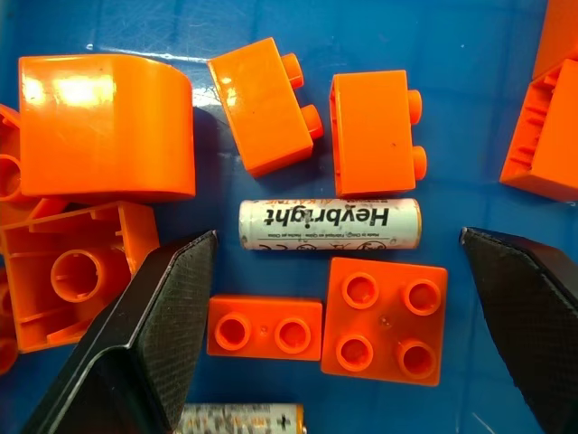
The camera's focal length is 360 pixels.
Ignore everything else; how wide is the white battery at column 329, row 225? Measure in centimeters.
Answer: The white battery at column 329, row 225 is roughly 1.4 cm across.
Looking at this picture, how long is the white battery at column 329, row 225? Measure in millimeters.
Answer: Along its longest axis, the white battery at column 329, row 225 measures 49 mm.
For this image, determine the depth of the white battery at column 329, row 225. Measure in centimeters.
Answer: The depth of the white battery at column 329, row 225 is 9.6 cm.
